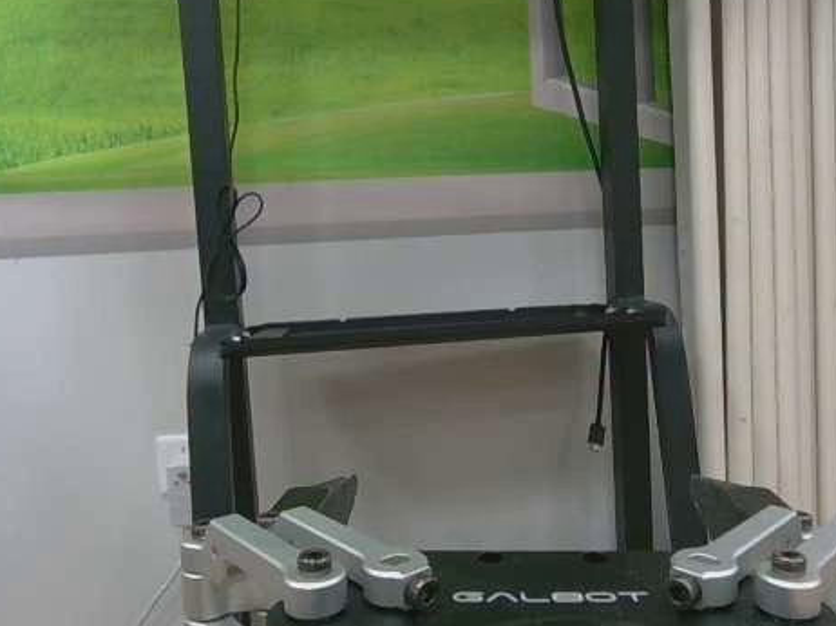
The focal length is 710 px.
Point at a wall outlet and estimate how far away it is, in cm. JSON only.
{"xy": [171, 447], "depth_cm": 97.9}
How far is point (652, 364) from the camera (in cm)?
85.2
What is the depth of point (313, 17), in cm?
96.5
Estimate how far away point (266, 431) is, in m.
1.002
